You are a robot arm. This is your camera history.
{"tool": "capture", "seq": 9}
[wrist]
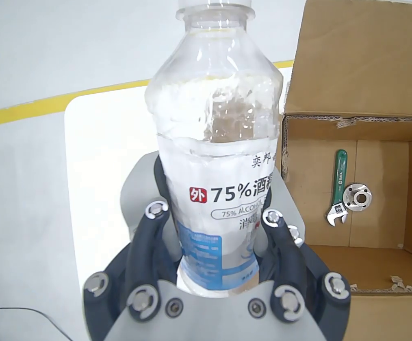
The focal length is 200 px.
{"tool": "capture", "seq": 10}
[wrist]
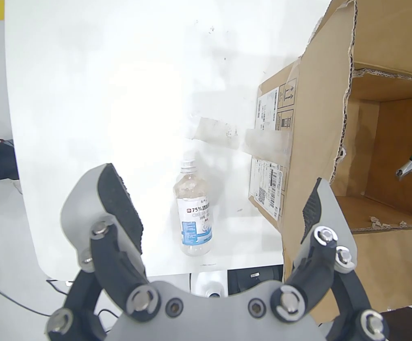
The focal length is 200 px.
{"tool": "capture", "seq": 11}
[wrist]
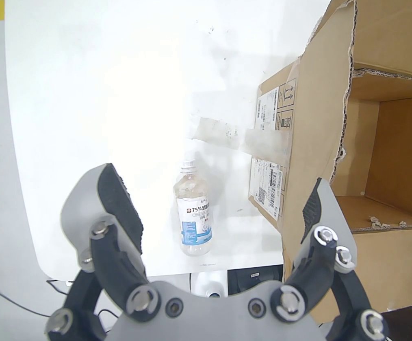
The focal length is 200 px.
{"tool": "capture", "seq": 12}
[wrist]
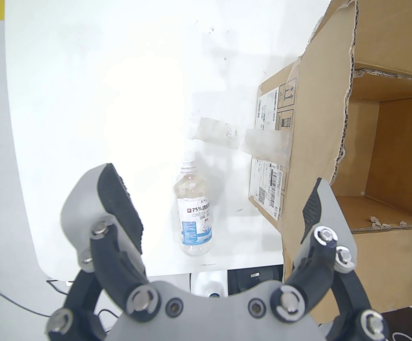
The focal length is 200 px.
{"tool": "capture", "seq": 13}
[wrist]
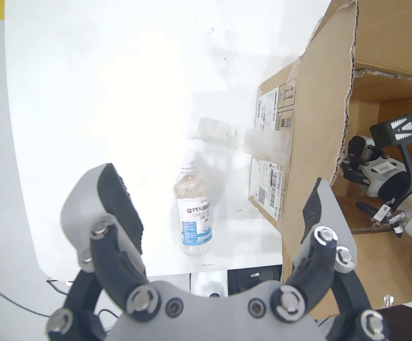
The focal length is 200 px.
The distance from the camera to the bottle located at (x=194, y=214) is 35 cm.
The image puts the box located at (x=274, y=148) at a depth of 29 cm.
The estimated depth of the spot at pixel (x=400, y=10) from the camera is 17 cm.
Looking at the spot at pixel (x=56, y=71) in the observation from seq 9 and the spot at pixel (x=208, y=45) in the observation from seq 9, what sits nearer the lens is the spot at pixel (x=208, y=45) in the observation from seq 9.
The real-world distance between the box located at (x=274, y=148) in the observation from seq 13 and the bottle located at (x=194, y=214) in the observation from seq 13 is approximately 18 cm.
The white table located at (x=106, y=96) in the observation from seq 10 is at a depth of 36 cm.
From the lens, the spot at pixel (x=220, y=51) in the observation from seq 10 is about 36 cm away.
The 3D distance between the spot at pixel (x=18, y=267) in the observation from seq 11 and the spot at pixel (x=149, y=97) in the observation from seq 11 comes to 128 cm.
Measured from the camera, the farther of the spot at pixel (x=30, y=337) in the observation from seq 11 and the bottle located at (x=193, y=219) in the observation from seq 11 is the spot at pixel (x=30, y=337) in the observation from seq 11.
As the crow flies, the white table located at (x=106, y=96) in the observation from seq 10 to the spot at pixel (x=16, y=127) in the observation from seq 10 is 18 cm.
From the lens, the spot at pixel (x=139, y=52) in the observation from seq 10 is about 35 cm away.
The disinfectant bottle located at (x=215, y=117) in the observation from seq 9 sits 7 cm from the camera.
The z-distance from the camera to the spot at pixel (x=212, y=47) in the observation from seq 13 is 36 cm.
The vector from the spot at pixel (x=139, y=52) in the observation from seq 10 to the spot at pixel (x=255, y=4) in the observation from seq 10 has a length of 24 cm.
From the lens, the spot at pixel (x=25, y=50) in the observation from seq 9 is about 120 cm away.
